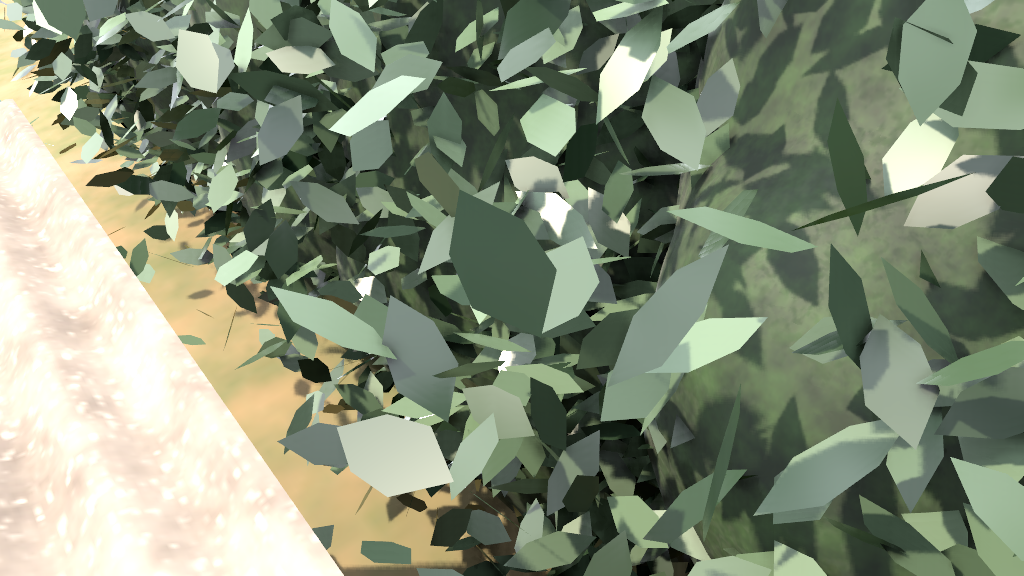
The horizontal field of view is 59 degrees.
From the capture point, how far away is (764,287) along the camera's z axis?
1736 mm

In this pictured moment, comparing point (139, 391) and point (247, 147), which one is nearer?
point (139, 391)

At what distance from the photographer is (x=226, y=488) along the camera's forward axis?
1.242 metres

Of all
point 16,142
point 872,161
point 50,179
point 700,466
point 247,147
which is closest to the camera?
point 872,161

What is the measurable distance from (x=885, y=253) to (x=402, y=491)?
3.443 feet

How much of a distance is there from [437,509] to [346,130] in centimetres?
260.7

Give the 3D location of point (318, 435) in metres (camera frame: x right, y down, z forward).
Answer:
(-0.443, 0.337, 2.072)

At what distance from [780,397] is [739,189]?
45.9 centimetres

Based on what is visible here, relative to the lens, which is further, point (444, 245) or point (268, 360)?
point (268, 360)

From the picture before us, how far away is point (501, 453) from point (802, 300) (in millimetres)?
759

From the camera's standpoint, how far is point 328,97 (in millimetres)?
3126

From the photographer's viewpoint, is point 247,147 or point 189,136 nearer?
point 189,136

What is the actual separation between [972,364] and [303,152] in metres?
2.479

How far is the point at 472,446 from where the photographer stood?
1.706 metres

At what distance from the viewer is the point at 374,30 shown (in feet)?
8.224

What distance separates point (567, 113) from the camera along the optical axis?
153.6cm

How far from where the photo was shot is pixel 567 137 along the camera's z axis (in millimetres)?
1491

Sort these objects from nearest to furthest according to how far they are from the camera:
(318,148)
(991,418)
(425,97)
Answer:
(991,418), (425,97), (318,148)

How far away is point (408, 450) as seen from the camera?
1074 mm

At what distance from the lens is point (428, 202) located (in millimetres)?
2381

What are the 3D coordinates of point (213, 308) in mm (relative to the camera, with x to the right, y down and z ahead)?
(-1864, 128, 5655)

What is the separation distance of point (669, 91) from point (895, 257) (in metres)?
0.510

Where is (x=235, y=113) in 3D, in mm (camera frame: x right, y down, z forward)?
(-1182, -746, 3873)
